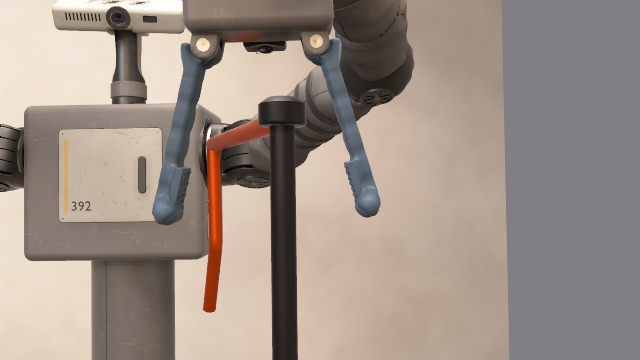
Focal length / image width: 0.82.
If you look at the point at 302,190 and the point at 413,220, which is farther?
the point at 413,220

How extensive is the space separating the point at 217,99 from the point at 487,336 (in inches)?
60.64

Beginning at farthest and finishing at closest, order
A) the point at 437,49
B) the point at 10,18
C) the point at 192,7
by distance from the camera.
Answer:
the point at 437,49, the point at 10,18, the point at 192,7

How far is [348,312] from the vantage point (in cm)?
214.5

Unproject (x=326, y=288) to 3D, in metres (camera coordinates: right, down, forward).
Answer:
(0.026, 0.434, 2.120)

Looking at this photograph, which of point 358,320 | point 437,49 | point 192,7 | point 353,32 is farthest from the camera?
point 437,49

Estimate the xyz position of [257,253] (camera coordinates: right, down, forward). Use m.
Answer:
(-0.241, 0.283, 2.040)

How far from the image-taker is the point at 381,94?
64.3 centimetres

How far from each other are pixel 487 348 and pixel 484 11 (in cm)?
150.0

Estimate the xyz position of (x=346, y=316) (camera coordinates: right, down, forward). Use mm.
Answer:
(107, 552, 2142)

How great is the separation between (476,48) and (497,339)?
1.297 m

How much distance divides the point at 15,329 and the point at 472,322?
5.837 feet

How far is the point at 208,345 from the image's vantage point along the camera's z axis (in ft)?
6.481

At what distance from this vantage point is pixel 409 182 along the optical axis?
2.242 metres

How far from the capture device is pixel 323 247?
2.120 m

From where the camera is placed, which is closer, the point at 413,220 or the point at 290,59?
the point at 290,59

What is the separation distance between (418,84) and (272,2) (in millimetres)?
1996

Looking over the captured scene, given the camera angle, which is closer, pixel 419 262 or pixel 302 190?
pixel 302 190

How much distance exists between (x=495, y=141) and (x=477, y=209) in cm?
31.9

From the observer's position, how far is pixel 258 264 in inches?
80.31

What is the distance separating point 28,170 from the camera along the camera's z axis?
0.916 metres

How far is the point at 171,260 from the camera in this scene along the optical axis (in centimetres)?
100.2

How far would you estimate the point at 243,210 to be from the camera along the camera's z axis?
2.028 m
